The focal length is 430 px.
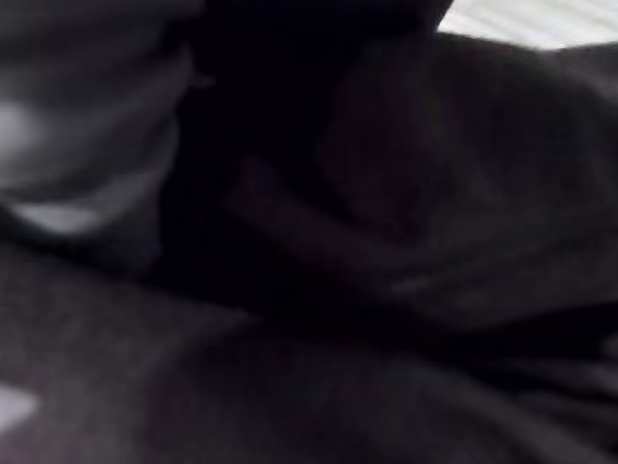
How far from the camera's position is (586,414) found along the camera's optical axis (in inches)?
3.09

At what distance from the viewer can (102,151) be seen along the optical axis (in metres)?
0.064

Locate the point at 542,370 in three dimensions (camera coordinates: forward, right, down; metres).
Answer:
(0.085, 0.045, 0.027)

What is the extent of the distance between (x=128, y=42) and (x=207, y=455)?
6.3 centimetres

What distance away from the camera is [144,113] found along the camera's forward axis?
0.063 m

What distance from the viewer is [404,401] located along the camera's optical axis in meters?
0.078

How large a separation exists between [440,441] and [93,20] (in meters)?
0.080

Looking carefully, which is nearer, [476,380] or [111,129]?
[111,129]

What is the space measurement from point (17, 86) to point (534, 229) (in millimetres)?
99

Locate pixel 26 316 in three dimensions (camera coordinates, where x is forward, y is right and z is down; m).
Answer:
(0.076, -0.052, 0.016)

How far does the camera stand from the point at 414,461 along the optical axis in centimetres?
7.1

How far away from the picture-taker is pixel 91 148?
6.2cm

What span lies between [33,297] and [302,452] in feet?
0.184

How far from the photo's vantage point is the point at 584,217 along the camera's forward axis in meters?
0.103

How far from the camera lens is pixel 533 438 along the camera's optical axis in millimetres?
74

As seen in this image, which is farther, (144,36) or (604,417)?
(604,417)

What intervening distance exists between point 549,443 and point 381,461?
2.9 centimetres

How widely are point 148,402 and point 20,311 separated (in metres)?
0.030

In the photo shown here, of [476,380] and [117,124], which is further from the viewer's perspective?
[476,380]

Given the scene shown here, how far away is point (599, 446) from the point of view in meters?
0.073

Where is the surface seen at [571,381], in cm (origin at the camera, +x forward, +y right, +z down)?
(8.3, 5.0, 2.9)
